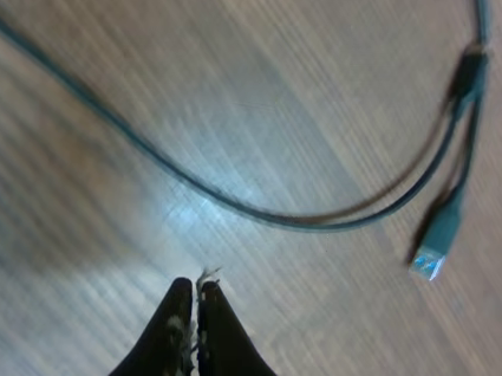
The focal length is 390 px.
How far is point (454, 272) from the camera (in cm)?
22.4
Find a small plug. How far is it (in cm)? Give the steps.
Position in the image: (439, 228)
Opposite edges: (420, 274), (454, 195)
Span in pixels = sqrt((454 - 420)^2 + (274 - 195)^2) = 86 px
Physical span ≈ 4.8 cm
Depth = focal length * physical span / span in pixels = 390 * 4.8 / 86 = 21.8 cm
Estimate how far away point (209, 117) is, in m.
0.175
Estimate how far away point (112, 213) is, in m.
0.169
